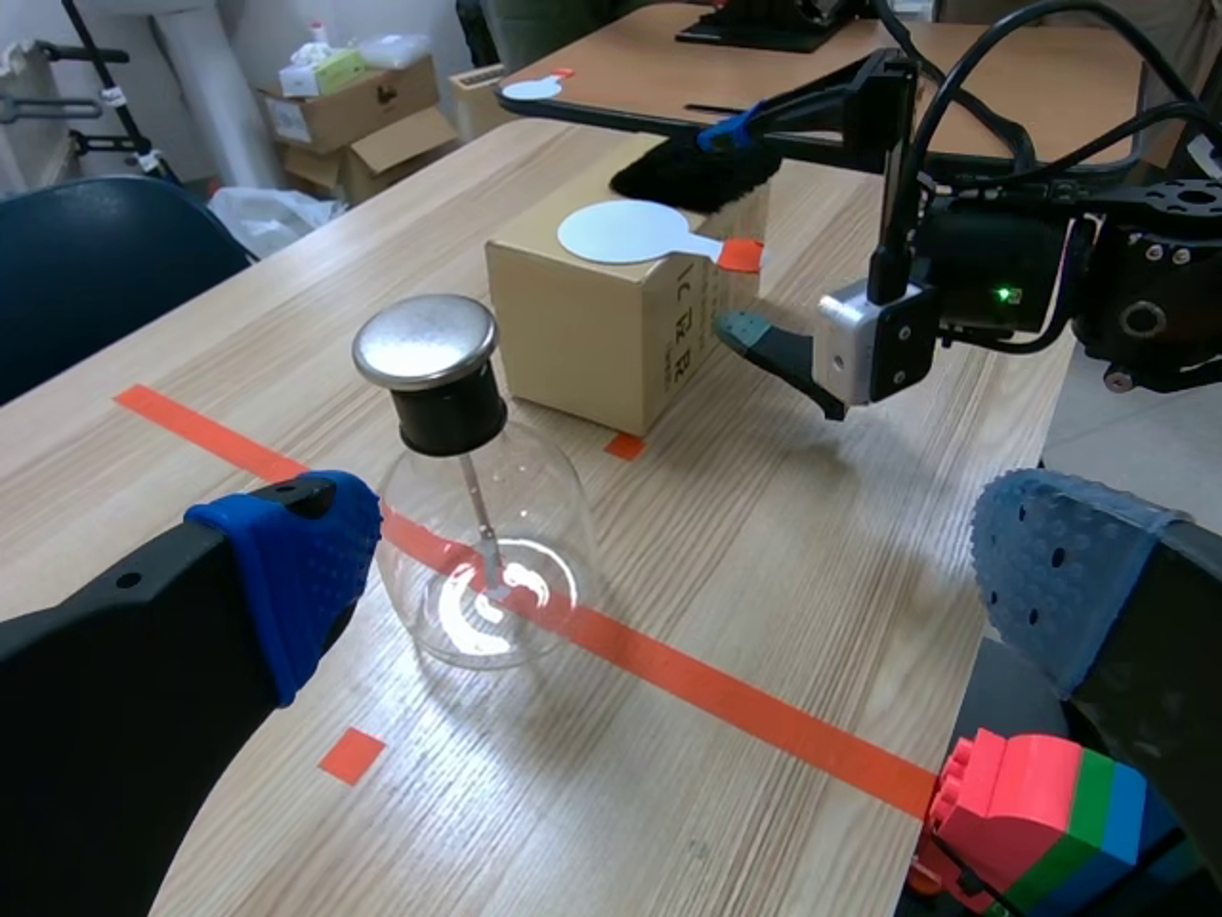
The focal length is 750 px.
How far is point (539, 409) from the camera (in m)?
0.453
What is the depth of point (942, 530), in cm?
37.1
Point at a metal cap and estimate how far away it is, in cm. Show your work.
Position in the image: (424, 342)
Edge pixels: (402, 301), (482, 446)
Apparent size = sqrt((482 - 402)^2 + (446 - 301)^2) = 166 px
Physical size ≈ 5.7 cm
Depth = focal length * physical size / apparent size = 750 * 5.7 / 166 = 25.8 cm
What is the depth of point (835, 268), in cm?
54.9
